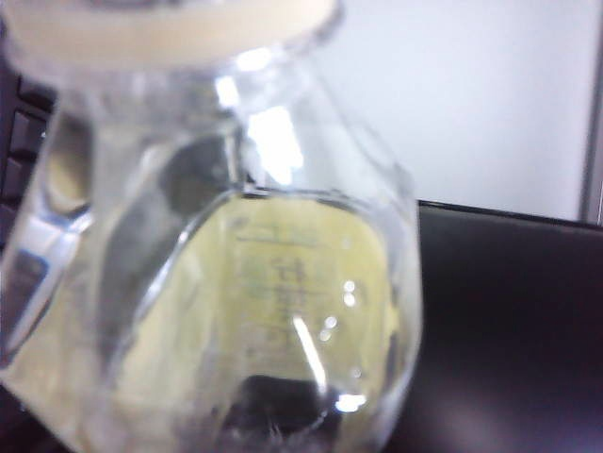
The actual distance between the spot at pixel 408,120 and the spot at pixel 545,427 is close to 218 millimetres.
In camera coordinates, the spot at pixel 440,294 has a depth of 204 millimetres.
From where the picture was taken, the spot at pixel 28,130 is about 181 millimetres away.
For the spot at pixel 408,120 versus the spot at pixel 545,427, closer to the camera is the spot at pixel 545,427.
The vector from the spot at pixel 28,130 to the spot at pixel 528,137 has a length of 316 millimetres.
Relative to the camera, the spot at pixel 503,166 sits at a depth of 321 millimetres.
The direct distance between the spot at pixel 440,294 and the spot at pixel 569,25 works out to 259 millimetres.
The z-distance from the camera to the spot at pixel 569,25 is 325 millimetres.
